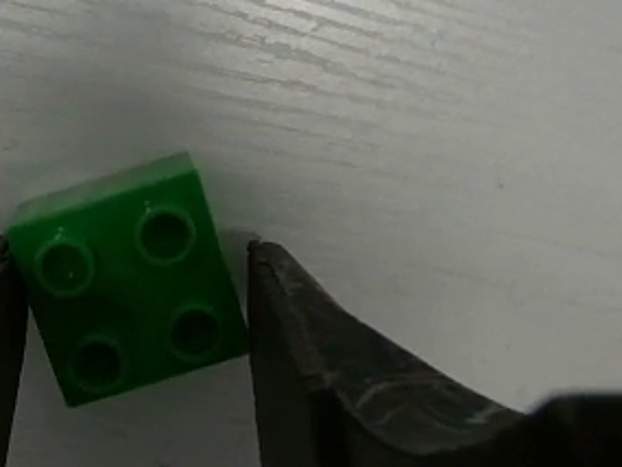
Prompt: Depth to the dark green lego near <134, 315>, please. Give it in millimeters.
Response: 133 mm.

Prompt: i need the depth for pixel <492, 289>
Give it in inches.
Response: 6.4 in.

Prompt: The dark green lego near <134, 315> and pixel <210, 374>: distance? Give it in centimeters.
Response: 2.9 cm.

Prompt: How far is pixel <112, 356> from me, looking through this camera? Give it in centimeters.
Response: 13.5 cm.

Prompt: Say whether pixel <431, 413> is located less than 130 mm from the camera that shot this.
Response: Yes.

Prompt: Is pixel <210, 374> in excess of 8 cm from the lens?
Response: Yes.

